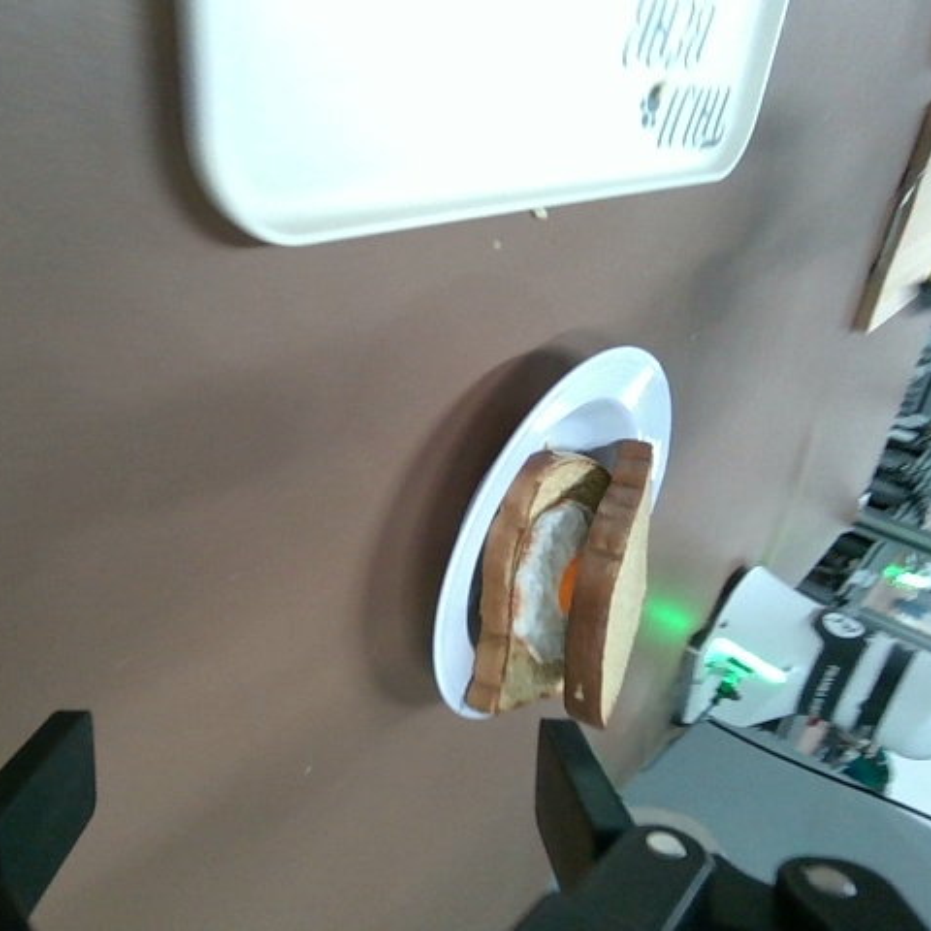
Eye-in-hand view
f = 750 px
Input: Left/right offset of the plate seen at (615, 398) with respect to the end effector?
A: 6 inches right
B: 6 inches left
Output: A: 6 inches right
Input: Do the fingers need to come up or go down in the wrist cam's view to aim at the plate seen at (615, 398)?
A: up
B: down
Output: A: up
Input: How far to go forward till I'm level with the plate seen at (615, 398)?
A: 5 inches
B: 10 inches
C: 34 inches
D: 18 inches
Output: B: 10 inches
